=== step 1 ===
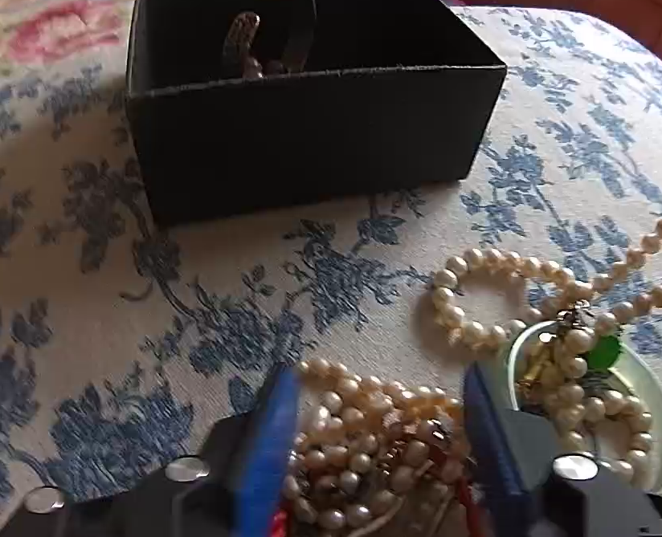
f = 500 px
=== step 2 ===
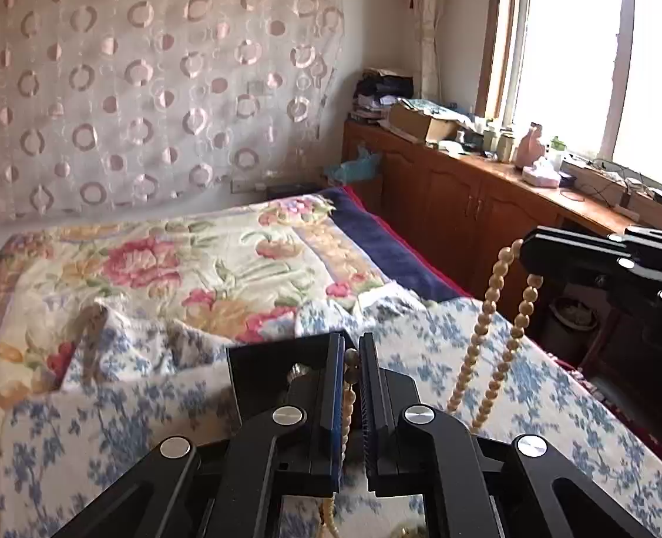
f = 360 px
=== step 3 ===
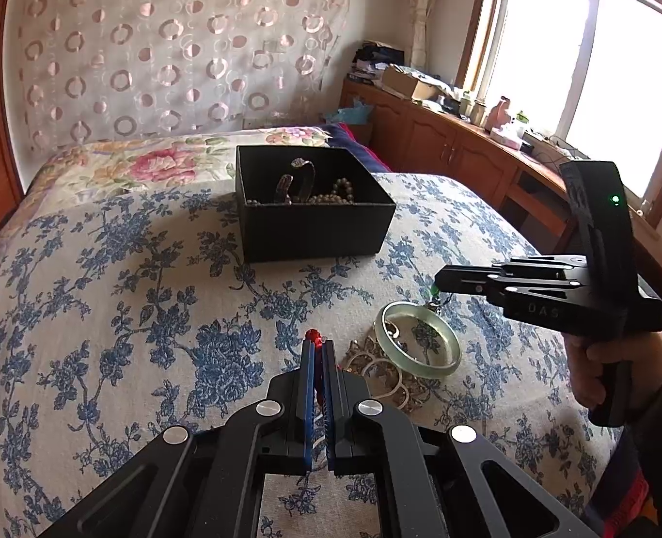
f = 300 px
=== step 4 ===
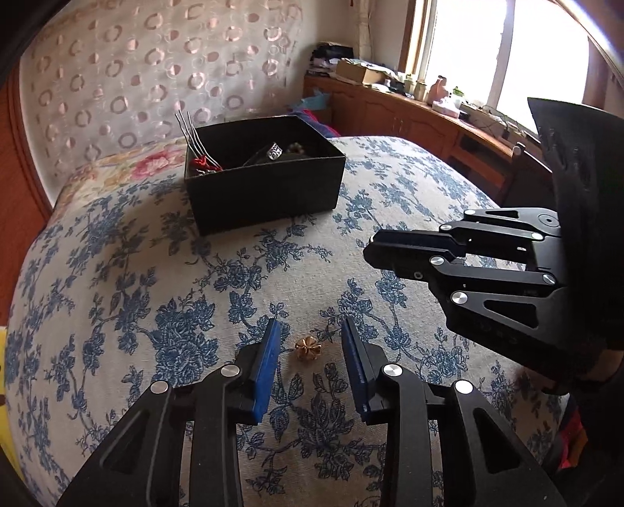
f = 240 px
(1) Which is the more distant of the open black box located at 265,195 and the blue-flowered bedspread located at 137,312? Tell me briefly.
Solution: The open black box is farther.
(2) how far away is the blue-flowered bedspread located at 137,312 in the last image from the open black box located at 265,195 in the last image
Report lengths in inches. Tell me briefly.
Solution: Straight line: 5.2 in.
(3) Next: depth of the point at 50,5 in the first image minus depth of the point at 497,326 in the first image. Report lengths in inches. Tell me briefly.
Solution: by 29.5 in
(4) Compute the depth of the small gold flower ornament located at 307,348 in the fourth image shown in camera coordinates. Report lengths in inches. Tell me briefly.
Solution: Maybe 5.2 in.
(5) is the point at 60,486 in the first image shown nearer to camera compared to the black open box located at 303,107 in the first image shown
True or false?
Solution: True.
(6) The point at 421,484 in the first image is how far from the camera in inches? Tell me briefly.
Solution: 4.6 in or so.
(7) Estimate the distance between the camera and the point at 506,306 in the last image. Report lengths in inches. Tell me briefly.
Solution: Depth: 2.9 in.
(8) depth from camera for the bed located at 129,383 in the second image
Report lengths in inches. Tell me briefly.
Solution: About 13.5 in.
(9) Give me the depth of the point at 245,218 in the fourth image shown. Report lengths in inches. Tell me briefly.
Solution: I'd estimate 7.4 in.
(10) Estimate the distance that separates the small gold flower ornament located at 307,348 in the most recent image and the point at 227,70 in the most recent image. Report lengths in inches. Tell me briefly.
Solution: About 81.8 in, straight-line.
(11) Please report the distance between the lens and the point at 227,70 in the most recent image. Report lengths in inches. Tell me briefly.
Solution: About 52.0 in.
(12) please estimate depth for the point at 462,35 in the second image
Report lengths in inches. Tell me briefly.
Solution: 66.4 in, roughly.
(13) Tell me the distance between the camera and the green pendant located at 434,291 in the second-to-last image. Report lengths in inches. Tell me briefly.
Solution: Around 9.5 in.
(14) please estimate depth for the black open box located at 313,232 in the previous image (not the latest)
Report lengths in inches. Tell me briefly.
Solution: I'd say 9.3 in.
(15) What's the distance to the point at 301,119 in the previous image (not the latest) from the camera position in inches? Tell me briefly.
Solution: Roughly 79.3 in from the viewpoint.
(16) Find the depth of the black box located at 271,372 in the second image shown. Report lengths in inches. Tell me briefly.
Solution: Roughly 14.0 in from the viewpoint.
